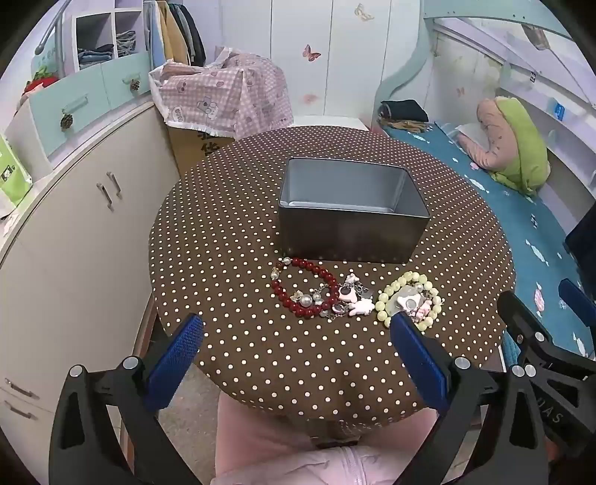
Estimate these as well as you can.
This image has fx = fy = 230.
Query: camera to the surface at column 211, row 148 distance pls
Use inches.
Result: ~40.2 inches
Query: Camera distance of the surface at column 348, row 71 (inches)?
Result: ~50.2 inches
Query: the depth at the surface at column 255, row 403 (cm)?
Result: ~16.0 centimetres
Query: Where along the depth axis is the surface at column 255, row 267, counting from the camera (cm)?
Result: ~24.1 centimetres
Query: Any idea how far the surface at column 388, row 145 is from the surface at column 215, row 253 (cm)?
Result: ~43.2 centimetres
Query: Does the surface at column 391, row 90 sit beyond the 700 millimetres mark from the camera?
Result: Yes
